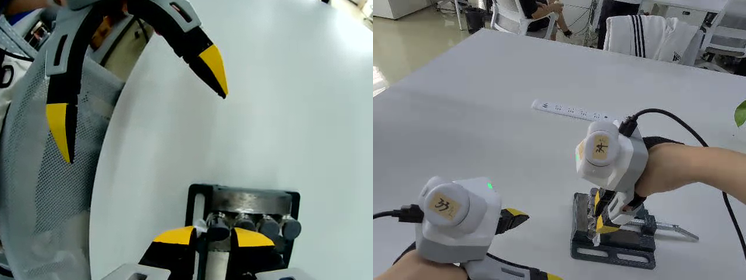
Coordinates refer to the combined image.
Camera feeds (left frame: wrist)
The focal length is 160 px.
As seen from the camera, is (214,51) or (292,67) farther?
(292,67)

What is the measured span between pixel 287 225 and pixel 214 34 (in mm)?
300

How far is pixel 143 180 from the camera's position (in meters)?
0.204

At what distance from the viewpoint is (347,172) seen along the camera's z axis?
14.9 cm

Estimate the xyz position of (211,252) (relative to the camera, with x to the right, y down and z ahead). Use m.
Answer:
(0.024, 0.120, 0.145)

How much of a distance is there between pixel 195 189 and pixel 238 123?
0.317 ft

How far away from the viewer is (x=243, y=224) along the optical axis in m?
0.114

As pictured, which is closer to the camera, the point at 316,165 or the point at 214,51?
the point at 214,51

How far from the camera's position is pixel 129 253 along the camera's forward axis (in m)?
0.183

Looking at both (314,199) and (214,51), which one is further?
(314,199)

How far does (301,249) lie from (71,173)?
36.2cm

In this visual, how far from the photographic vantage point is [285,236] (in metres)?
0.103

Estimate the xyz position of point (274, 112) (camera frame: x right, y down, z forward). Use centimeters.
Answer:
(11.4, -3.9, 19.4)

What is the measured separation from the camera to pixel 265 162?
7.11 inches

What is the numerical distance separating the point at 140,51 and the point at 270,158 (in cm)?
140.2

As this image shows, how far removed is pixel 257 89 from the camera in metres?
0.206

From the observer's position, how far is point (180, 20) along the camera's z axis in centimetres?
10.9
